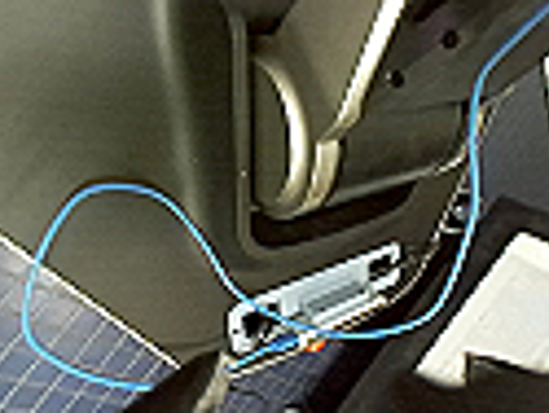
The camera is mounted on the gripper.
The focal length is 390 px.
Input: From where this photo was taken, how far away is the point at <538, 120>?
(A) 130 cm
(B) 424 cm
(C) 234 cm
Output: A
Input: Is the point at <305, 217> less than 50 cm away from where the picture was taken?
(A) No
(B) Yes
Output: B
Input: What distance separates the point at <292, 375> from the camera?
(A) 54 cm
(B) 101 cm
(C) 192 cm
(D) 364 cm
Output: B
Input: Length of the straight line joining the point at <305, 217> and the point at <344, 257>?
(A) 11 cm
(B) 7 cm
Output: B
